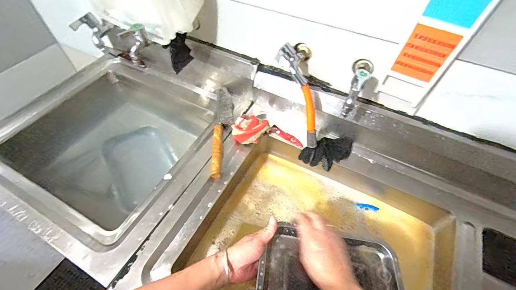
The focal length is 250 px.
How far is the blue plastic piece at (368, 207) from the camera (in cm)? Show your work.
Edges: (355, 204), (379, 209)
True span ≈ 6.5 cm
Apparent span = √((379 - 355)² + (209 - 204)²) = 25 px
Depth = focal length · true span / apparent span = 250 · 6.5 / 25 = 65.0 cm
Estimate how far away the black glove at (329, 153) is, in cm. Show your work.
Edges: (305, 163), (351, 137)
True span ≈ 14.3 cm
Apparent span = √((351 - 305)² + (163 - 137)²) = 53 px
Depth = focal length · true span / apparent span = 250 · 14.3 / 53 = 67.5 cm
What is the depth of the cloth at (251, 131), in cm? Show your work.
Edges: (231, 127), (270, 127)
True span ≈ 10.5 cm
Apparent span = 270 - 231 = 39 px
Depth = focal length · true span / apparent span = 250 · 10.5 / 39 = 67.3 cm
